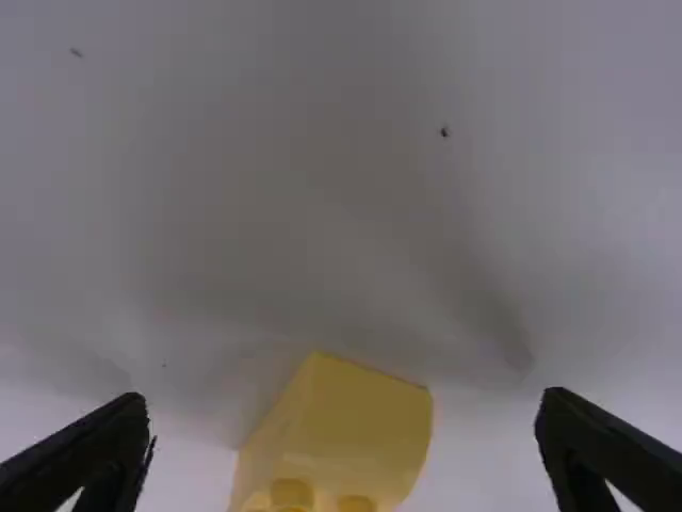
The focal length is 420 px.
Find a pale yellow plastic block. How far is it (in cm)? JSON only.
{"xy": [342, 443], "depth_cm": 8.9}
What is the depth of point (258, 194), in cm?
7.2
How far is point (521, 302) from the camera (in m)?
0.088
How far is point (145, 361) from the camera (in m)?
0.097
